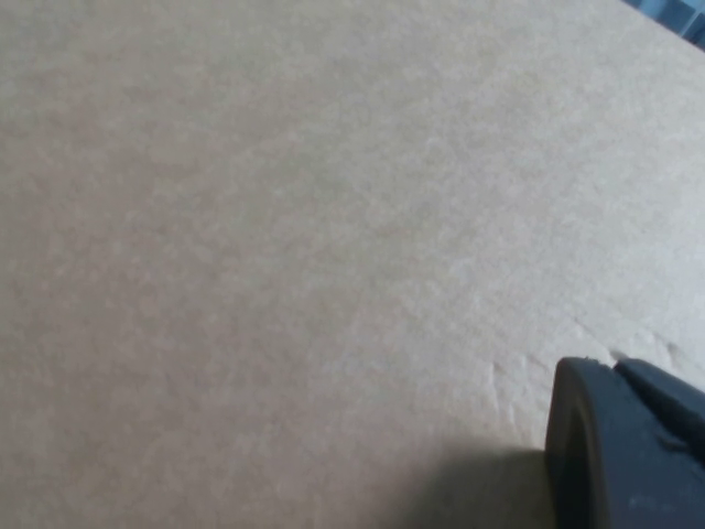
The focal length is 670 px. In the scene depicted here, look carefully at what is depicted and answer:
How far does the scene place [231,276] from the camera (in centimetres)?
13.1

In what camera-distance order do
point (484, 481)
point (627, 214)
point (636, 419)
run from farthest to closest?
1. point (627, 214)
2. point (484, 481)
3. point (636, 419)

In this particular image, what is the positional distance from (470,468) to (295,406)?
33 mm

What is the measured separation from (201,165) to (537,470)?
0.093m

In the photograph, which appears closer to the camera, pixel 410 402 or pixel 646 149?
pixel 410 402

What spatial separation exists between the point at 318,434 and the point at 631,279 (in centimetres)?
8.8

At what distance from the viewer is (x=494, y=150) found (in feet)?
0.575

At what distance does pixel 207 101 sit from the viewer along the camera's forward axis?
159 mm

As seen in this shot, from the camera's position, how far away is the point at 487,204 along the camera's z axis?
6.39 inches

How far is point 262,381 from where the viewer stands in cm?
11.9

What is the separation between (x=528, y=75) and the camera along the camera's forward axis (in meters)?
0.200

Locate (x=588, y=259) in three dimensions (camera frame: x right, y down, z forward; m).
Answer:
(0.058, -0.003, 0.159)

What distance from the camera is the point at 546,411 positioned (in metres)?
0.131

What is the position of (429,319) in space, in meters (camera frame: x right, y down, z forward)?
(0.017, 0.009, 0.137)

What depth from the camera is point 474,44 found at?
8.01 inches

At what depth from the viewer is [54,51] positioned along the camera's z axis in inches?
6.19

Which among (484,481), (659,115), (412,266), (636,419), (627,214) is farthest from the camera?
(659,115)

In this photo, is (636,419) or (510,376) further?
(510,376)

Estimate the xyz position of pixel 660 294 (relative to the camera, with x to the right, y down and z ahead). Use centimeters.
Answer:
(7.4, 0.5, 15.8)

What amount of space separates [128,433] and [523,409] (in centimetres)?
7.3

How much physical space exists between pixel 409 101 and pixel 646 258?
0.072m

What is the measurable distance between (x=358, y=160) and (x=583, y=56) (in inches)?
3.91

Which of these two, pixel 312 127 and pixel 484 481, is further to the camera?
pixel 312 127
